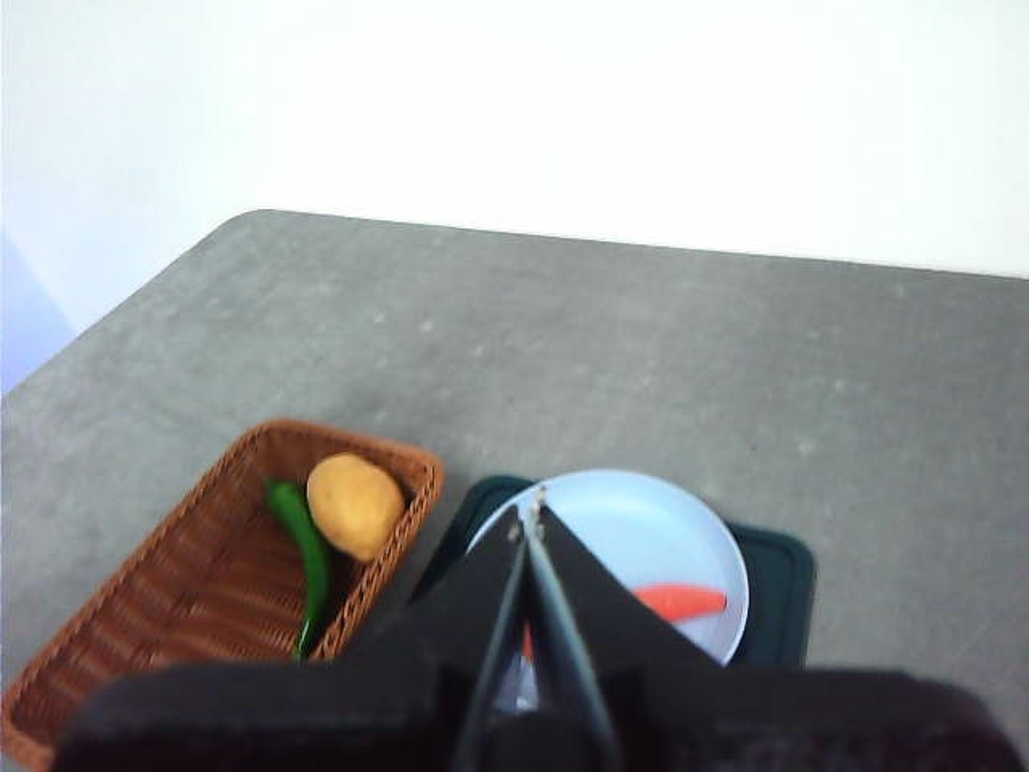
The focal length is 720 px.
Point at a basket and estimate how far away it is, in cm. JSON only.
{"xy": [213, 586], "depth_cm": 56.1}
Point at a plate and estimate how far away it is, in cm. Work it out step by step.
Location: (648, 529)
Opposite edges: (520, 493), (747, 596)
Span in the image = sqrt((747 - 520)^2 + (596 - 493)^2) = 249 px
Real span: about 18.2 cm
Depth = focal length * real span / span in the image = 720 * 18.2 / 249 = 52.6 cm
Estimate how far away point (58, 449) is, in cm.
72.1
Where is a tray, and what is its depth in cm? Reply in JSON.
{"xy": [780, 563], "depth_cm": 51.7}
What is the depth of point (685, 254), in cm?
81.6
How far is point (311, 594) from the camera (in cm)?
51.3
